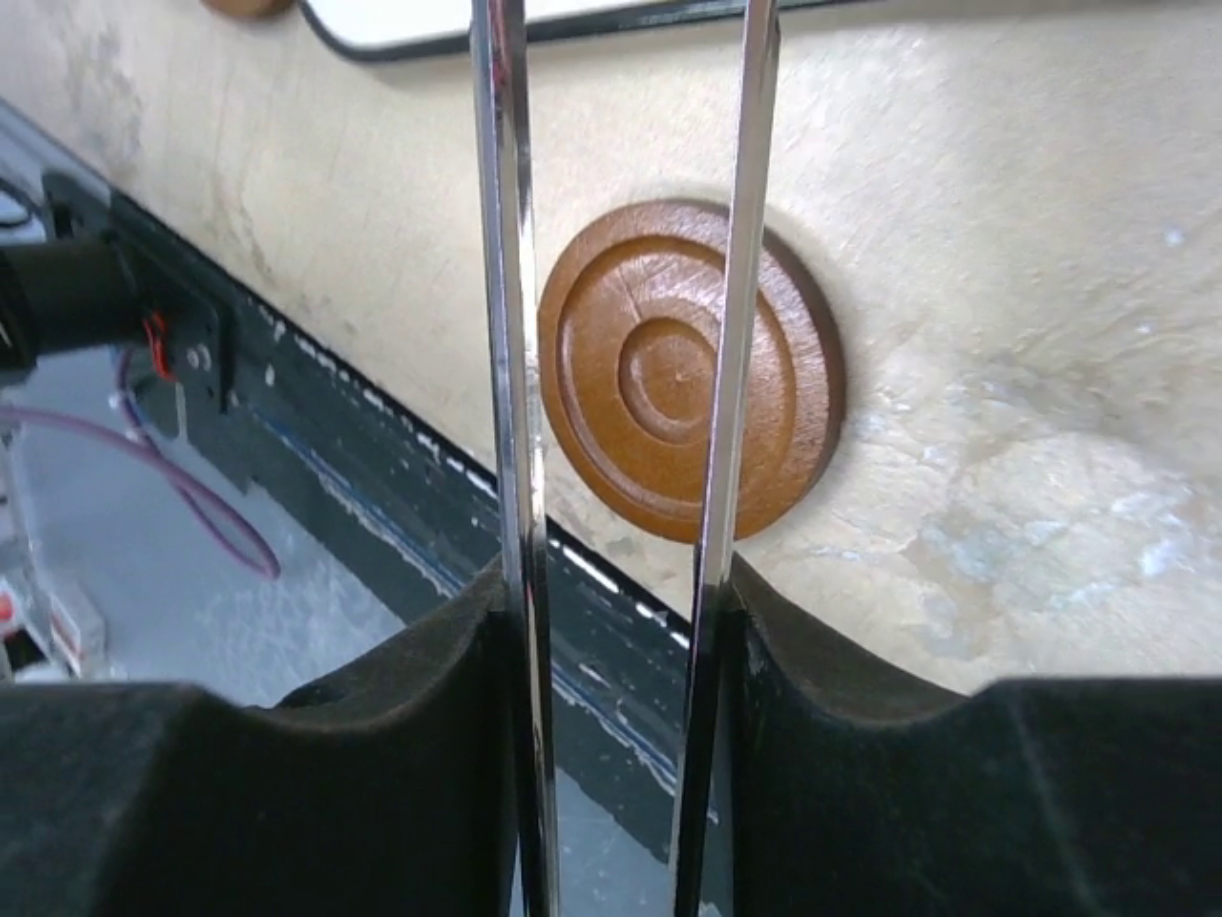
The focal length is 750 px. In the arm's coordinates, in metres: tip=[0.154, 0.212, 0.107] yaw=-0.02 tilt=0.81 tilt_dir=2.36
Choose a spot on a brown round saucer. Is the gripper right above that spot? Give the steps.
Brown round saucer: pixel (631, 314)
Where the gripper would land: (802, 436)
Offset right in the image ≈ -0.062 m
Offset up in the image ≈ 0.029 m
Image right, in the arm's axes = (cos(yaw), sin(yaw)) = (cos(-0.02), sin(-0.02)) = (1.000, -0.020)
Image up, in the arm's axes = (-sin(yaw), cos(yaw)) = (0.020, 1.000)
Move = offset right × image right + offset up × image up = -0.062 × (1.000, -0.020) + 0.029 × (0.020, 1.000) = (-0.061, 0.030) m
Target = tip + move = (0.154, 0.212) + (-0.061, 0.030) = (0.093, 0.242) m
Length of the move = √((-0.061)² + 0.030²) = 0.068 m
Lined up (within 0.02 m)? 0.068 ≥ 0.02, so no
